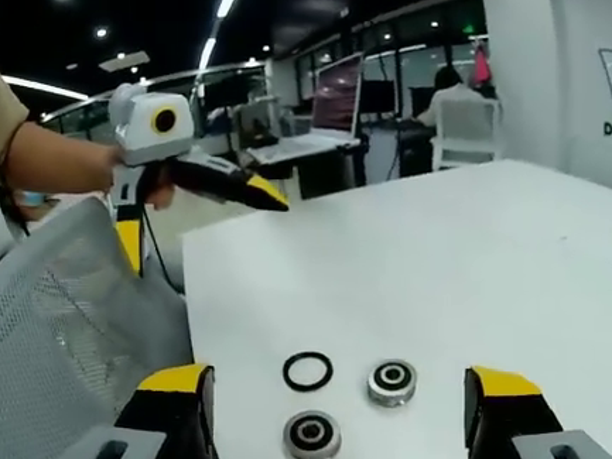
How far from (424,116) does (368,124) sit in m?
0.456

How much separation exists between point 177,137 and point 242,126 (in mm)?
3474

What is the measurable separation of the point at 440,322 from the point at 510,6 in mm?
2574

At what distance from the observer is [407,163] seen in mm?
2057

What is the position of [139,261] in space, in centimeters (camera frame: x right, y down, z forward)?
(-12.5, 2.4, 19.7)

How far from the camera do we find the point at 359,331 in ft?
0.977

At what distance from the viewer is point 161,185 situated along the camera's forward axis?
307 millimetres

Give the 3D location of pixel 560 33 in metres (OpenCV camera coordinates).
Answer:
(1.762, -1.420, 1.180)

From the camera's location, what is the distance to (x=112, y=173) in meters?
0.259

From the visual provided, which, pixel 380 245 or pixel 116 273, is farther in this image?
pixel 380 245

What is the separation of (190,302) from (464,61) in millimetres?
3574

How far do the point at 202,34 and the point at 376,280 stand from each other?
440.4 cm

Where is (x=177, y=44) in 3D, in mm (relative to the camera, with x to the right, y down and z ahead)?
(-1949, -2629, 3442)

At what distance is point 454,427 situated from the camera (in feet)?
0.573

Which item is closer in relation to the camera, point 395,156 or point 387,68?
point 395,156

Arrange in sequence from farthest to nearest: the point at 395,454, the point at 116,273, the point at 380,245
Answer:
the point at 380,245 → the point at 116,273 → the point at 395,454

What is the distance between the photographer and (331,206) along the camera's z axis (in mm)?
641

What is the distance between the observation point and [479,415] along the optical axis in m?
0.094

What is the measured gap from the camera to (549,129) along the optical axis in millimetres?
1586

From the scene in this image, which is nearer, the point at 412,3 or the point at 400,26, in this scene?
the point at 412,3

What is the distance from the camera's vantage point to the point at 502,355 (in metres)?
0.226

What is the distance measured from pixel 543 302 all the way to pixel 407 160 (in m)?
1.922

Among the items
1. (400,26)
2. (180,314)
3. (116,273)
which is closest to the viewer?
(116,273)
